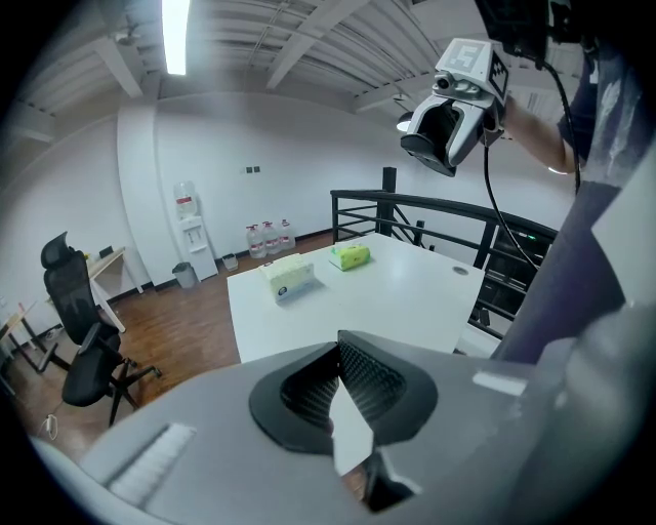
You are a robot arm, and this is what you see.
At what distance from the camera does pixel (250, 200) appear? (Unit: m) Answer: Maybe 2.201 m.
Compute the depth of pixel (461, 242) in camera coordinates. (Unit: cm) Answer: Approximately 84.3 cm.
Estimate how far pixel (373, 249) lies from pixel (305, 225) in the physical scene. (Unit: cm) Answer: They're about 243.5 cm apart.
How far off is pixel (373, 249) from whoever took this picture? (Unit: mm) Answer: I'd say 701 mm.
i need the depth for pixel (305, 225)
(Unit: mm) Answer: Roughly 2950 mm from the viewpoint.
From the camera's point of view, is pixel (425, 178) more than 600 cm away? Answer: No.
